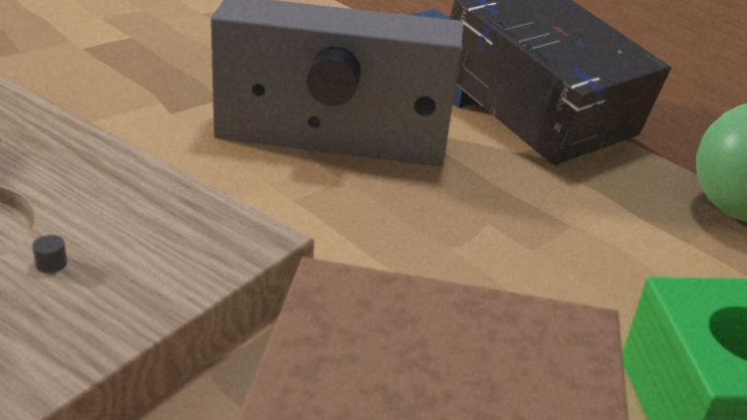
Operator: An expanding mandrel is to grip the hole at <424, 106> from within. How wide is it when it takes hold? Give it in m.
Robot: ~0.008 m
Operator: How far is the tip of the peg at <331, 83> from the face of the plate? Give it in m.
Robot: ~0.012 m
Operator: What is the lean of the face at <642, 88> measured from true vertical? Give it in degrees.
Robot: ~9 deg
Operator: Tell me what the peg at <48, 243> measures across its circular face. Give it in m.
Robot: ~0.009 m
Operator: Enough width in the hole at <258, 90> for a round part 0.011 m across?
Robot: nope
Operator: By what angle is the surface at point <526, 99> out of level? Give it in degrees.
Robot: ~90 deg
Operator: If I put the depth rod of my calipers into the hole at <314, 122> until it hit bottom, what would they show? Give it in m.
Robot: ~0.004 m
